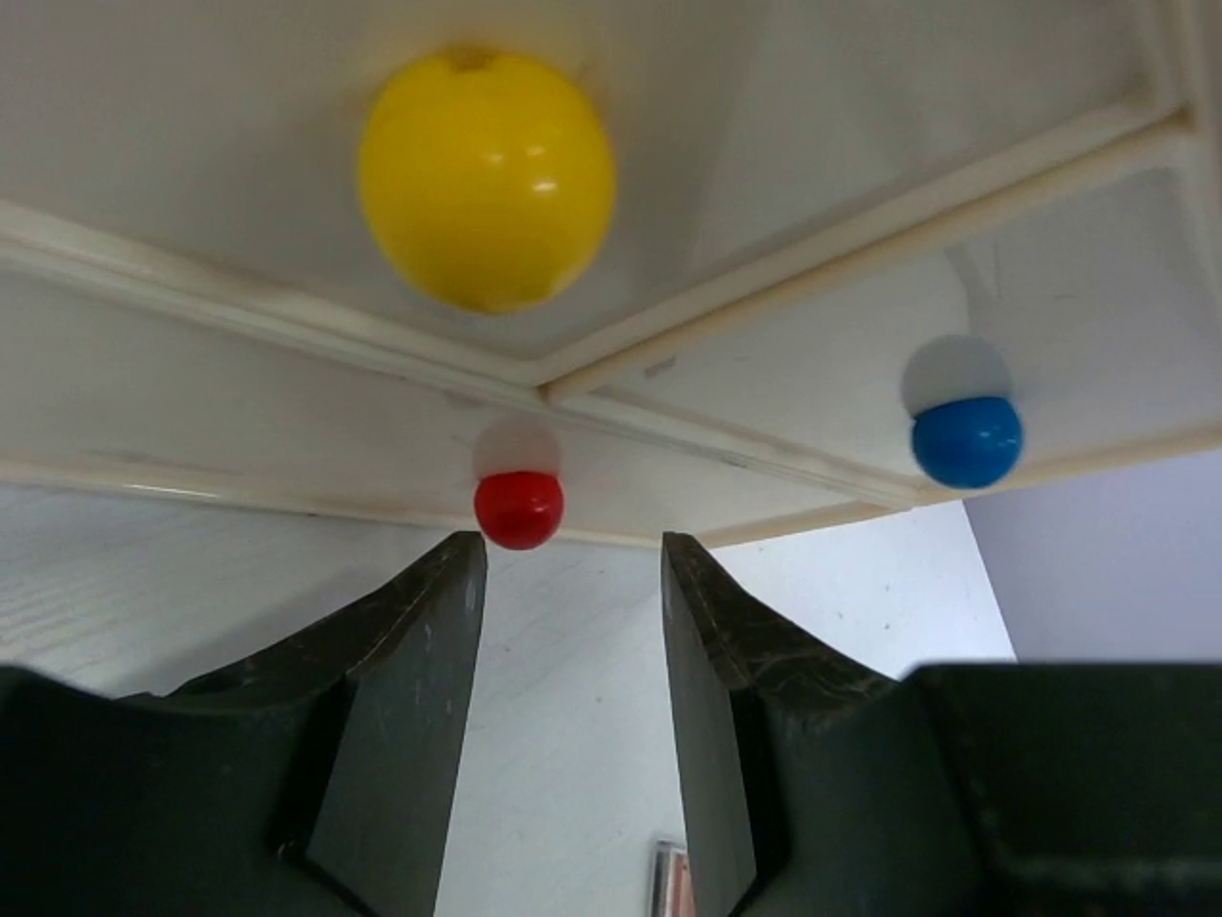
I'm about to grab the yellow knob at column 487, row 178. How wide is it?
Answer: about 0.8 inches
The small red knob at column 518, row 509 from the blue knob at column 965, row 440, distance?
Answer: about 3.3 inches
